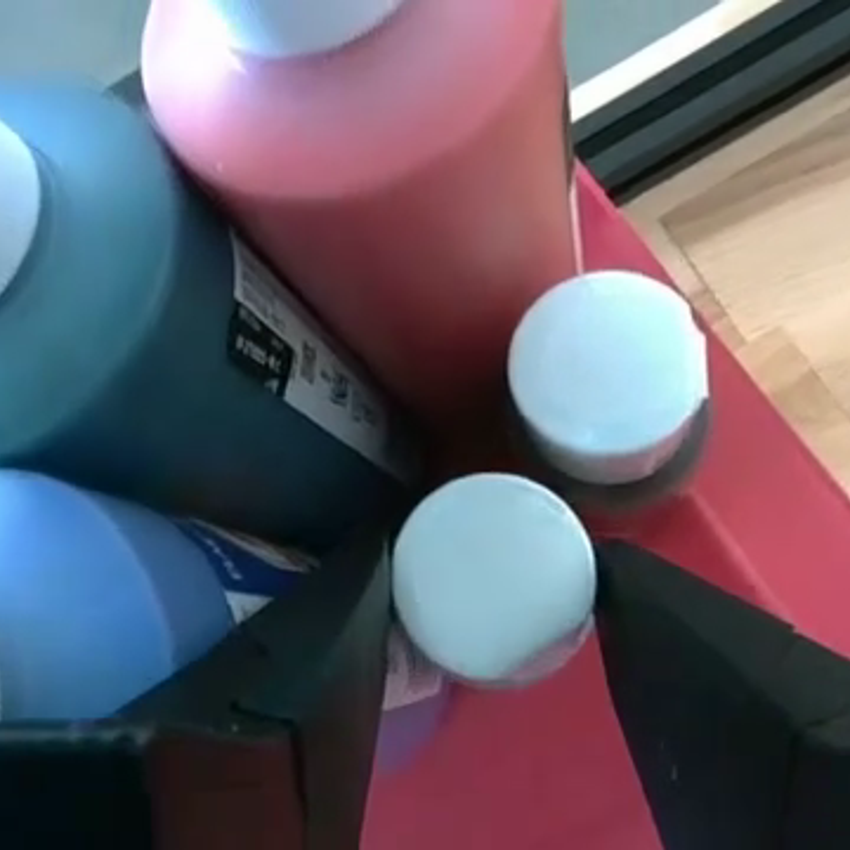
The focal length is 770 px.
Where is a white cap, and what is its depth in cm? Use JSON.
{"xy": [607, 343], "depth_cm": 10.4}
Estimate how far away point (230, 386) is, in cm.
9.8
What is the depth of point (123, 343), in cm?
8.2
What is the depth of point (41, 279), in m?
0.080
